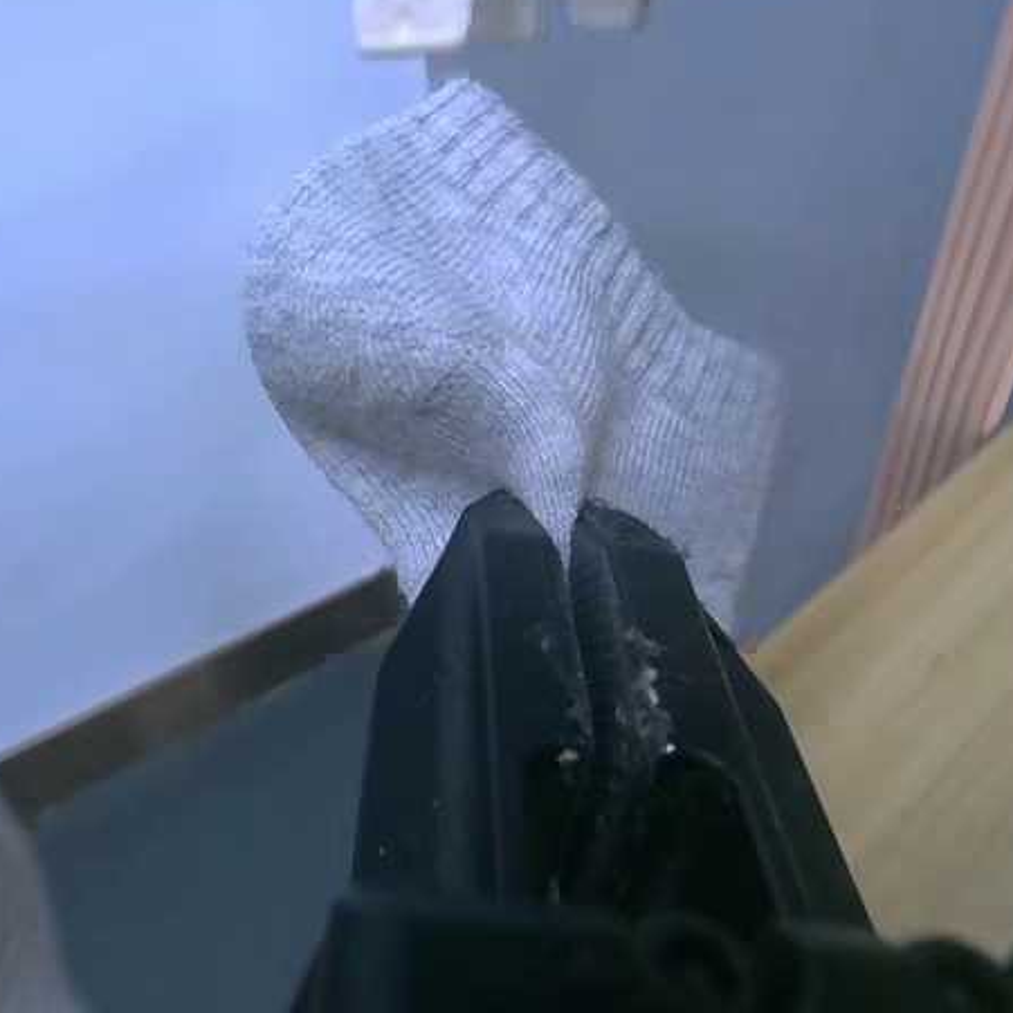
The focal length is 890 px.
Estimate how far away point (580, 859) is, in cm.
6.3
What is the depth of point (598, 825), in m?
0.06
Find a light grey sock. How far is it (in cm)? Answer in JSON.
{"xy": [461, 329], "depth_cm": 10.3}
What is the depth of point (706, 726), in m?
0.06
